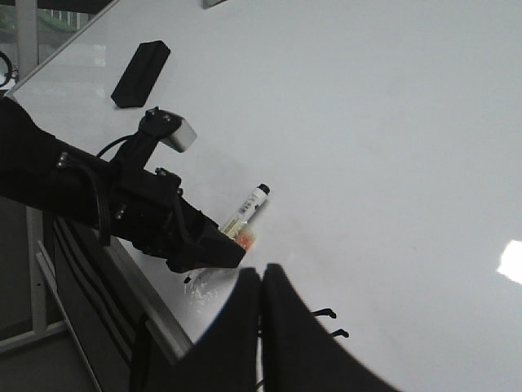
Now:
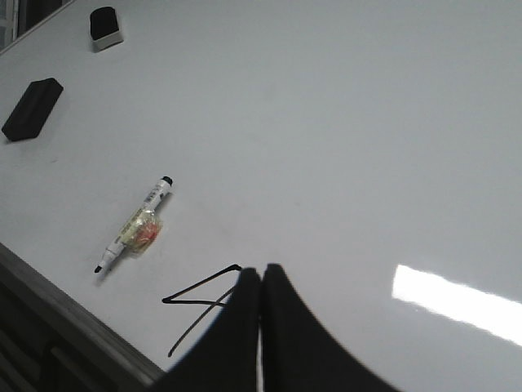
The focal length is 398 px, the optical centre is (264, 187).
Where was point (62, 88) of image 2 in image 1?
[169, 52]
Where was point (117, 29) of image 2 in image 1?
out of view
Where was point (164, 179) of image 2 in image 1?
[260, 187]
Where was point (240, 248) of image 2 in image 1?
[337, 291]
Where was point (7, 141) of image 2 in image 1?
[116, 108]
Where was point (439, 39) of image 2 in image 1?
out of view
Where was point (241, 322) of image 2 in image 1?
on the gripper
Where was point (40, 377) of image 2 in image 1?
[135, 343]
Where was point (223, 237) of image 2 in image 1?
[318, 270]
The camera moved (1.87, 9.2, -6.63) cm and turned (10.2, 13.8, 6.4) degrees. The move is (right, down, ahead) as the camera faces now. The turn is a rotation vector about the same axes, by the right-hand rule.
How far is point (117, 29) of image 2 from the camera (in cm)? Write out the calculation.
Match in image 1: out of view, so can't triangulate
Depth ~ 75.3 cm
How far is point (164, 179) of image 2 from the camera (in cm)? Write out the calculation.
Match in image 1: (260, 187)
Lens distortion: small
Corrected for the turn = (260, 187) rotated by (-10.2, -13.8, -6.4) degrees = (165, 266)
Parallax in y = 266 - 179 = 87 px
Pixels from centre = 266 - 187 = 79 px
Depth = (focal length * move down - pixels from centre * move ahead) / parallax = (398 * 9.2 - 79 * (-6.63)) / 87 = (3661.6 - (-523.77)) / 87 = 4185.37 / 87 = 48.1 cm
